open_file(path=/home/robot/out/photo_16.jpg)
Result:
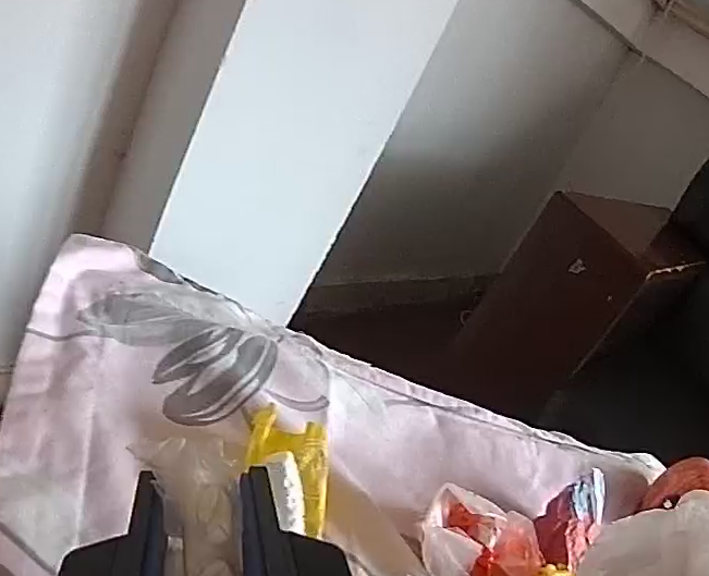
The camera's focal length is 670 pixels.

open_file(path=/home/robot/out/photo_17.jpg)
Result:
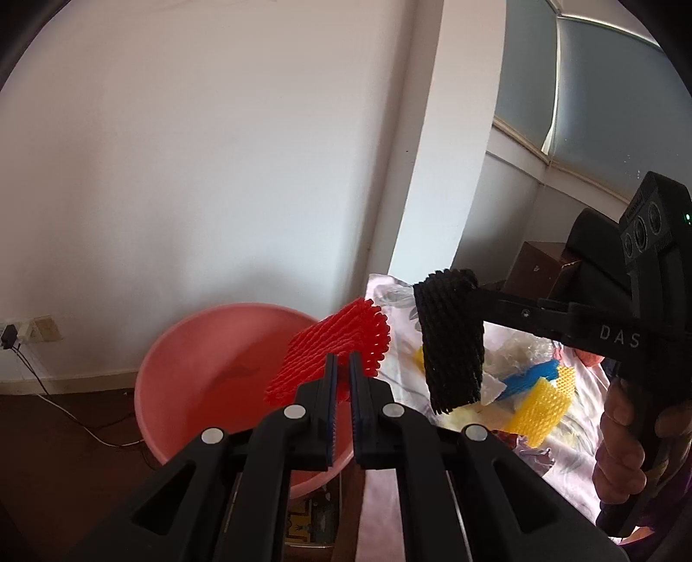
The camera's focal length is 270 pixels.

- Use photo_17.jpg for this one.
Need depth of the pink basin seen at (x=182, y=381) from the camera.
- 26.1 centimetres
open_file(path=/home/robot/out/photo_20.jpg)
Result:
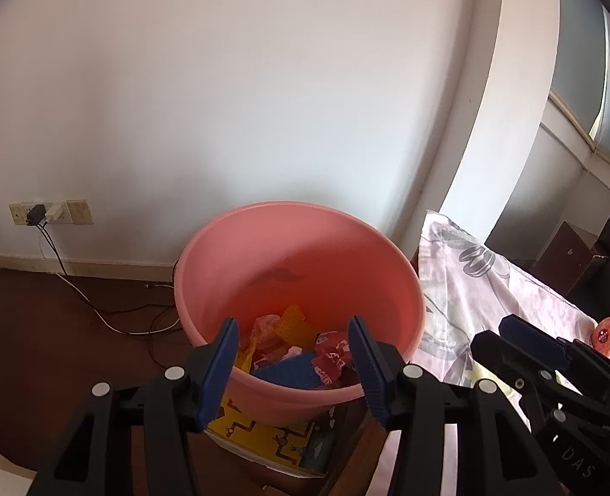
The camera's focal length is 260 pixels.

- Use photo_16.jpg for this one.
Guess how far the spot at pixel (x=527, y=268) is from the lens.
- 94.0 centimetres
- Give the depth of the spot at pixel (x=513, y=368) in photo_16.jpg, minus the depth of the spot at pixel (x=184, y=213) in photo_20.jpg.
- 29.3 centimetres
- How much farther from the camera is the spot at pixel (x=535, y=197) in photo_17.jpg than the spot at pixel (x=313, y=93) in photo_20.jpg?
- 77.8 centimetres
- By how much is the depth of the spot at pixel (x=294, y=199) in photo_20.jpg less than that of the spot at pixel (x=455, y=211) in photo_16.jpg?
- 83.6 centimetres
